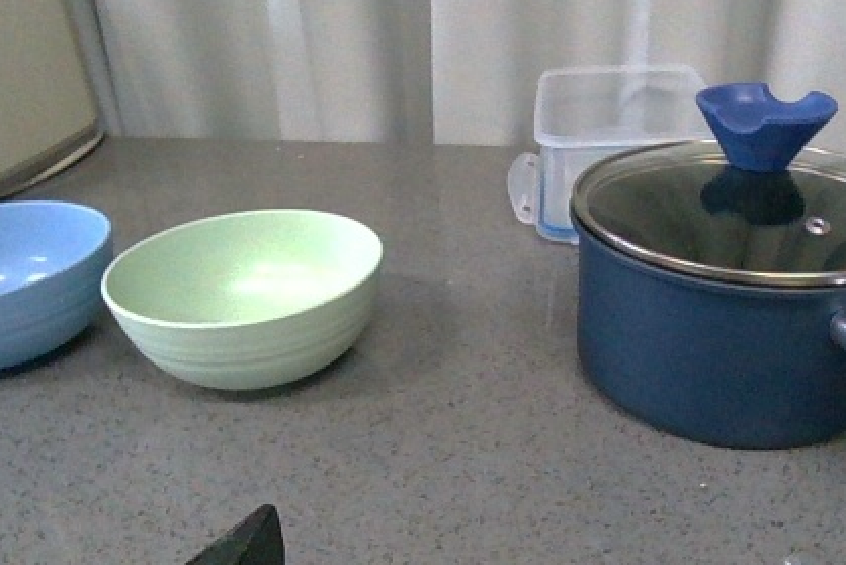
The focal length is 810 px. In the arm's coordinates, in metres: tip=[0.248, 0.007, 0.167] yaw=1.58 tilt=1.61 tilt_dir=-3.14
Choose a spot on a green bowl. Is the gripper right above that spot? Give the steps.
Green bowl: at (243, 296)
Going straight down, the gripper lands: below the picture
Offset right in the picture ≈ -0.178 m
Offset up in the picture ≈ 0.343 m
Picture right, in the arm's axes = (cos(yaw), sin(yaw)) = (cos(1.58), sin(1.58)) = (-0.009, 1.000)
Picture up, in the arm's axes = (-sin(yaw), cos(yaw)) = (-1.000, -0.009)
Move = offset right × picture right + offset up × picture up = -0.178 × (-0.009, 1.000) + 0.343 × (-1.000, -0.009) = (-0.341, -0.181) m
Target = tip + move = (0.248, 0.007) + (-0.341, -0.181) = (-0.093, -0.174) m
Length of the move = √((-0.341)² + (-0.181)²) = 0.386 m
Lined up (within 0.02 m)? 0.386 ≥ 0.02, so no
